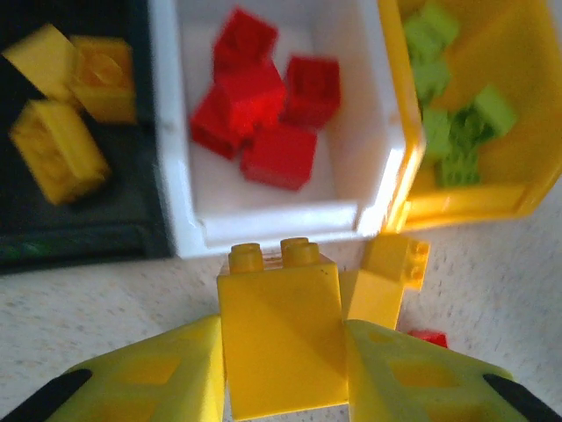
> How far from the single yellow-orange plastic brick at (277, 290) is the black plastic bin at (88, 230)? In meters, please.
Roughly 0.127 m.
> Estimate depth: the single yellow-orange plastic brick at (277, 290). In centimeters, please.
About 8.8 cm from the camera.
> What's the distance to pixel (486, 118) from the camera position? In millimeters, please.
Its depth is about 227 mm.
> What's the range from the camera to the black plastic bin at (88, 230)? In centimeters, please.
The depth is 17.1 cm.
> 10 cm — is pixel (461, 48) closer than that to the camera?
no
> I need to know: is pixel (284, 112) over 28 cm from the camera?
no
